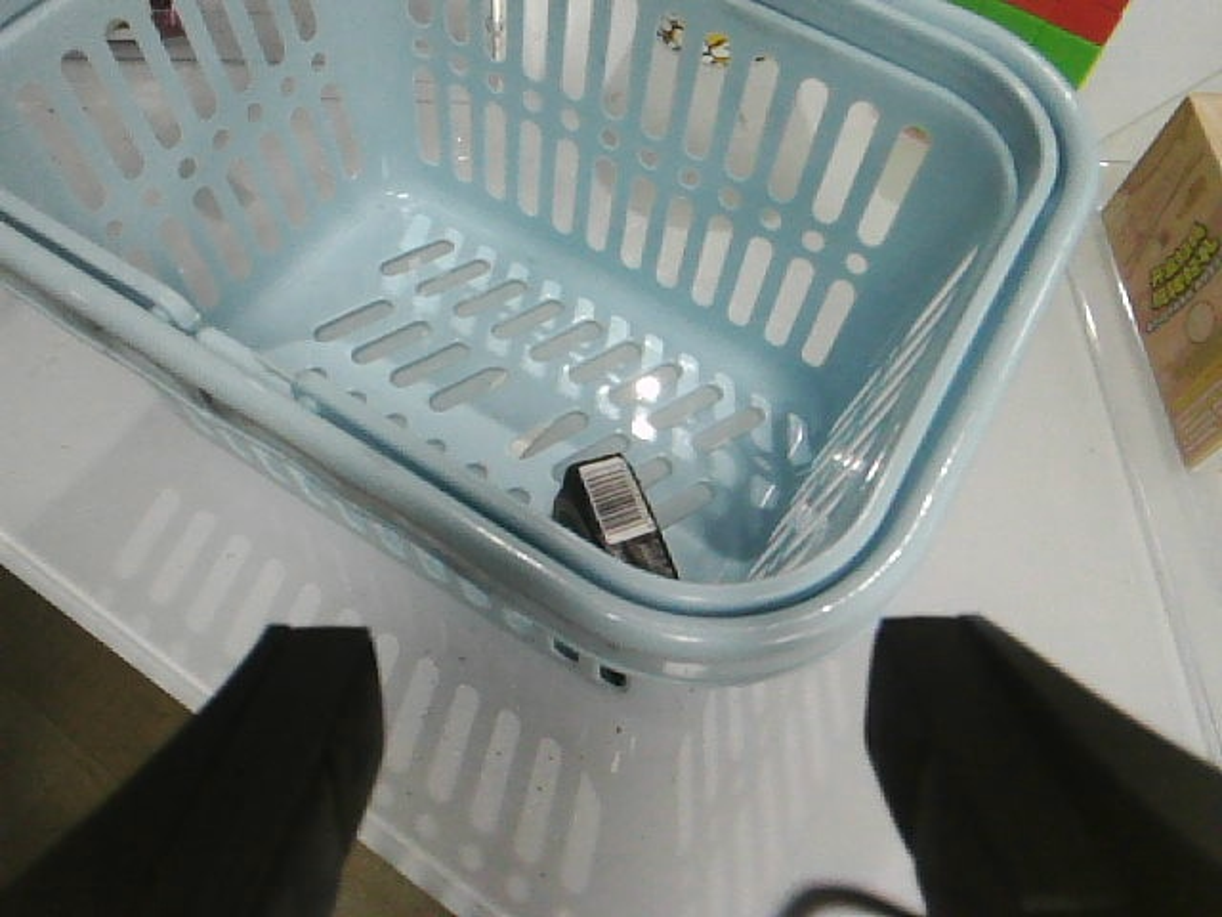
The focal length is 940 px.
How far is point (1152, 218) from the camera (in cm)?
46.4
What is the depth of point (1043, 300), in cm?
24.5
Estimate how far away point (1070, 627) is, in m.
0.40
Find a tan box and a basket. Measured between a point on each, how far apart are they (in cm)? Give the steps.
Tan box: pixel (1165, 214), depth ≈ 45.4 cm
Basket: pixel (440, 253), depth ≈ 46.9 cm
Difference across the image ≈ 35.1 cm
Depth difference = 46.9 - 45.4 = 1.5 cm
Straight-line distance = sqrt(difference across the image^2 + depth difference^2) = sqrt(35.1^2 + 1.5^2) = 35.1 cm
